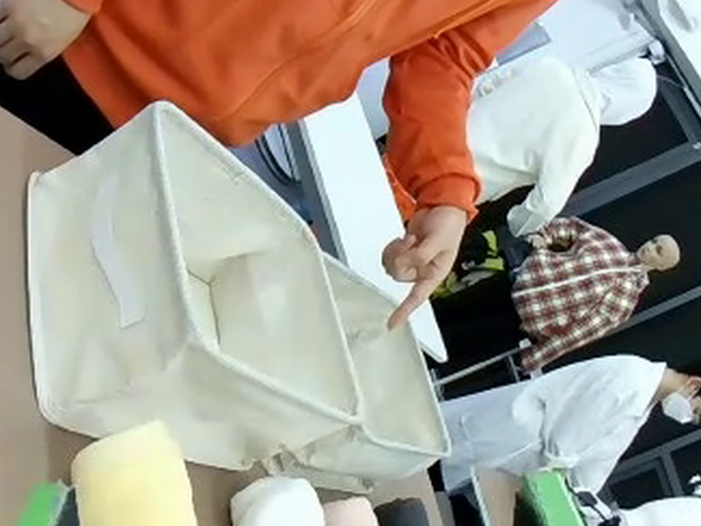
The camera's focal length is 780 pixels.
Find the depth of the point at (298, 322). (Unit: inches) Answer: Approximately 30.3 inches.
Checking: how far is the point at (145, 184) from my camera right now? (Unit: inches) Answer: Maybe 21.1 inches.
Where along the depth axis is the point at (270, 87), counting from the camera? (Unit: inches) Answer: About 32.3 inches from the camera.
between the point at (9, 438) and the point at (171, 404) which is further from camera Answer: the point at (171, 404)
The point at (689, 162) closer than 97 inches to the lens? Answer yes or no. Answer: no
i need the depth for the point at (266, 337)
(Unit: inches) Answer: Somewhere near 30.4 inches.
